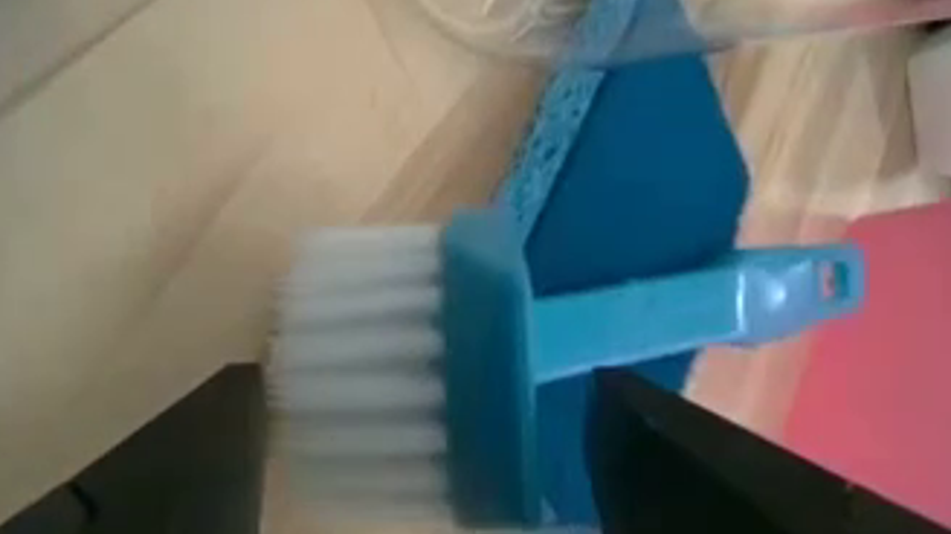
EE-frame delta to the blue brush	Left 0.001 m, up 0.007 m and forward 0.002 m
